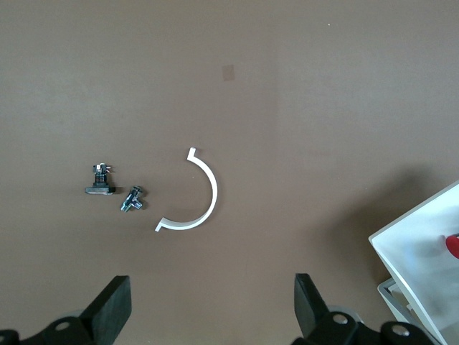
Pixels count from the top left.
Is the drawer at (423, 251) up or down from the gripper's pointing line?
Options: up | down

down

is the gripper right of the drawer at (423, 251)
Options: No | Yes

No

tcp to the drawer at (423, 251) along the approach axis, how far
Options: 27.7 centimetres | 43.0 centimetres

27.7 centimetres

